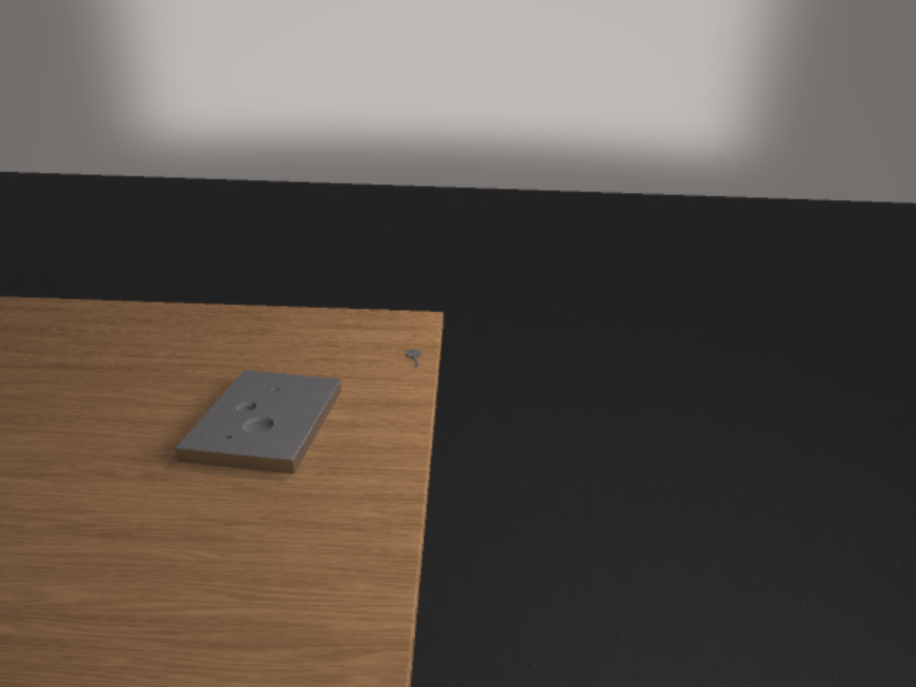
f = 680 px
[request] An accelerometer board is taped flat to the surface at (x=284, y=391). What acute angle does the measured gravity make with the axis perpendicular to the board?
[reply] 1 deg
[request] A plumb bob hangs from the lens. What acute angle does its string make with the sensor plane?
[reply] 26 deg
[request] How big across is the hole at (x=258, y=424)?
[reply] 3.7 cm
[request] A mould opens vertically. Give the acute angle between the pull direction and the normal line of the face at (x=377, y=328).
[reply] 0 deg
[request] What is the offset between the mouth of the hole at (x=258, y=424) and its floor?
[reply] 0.7 cm
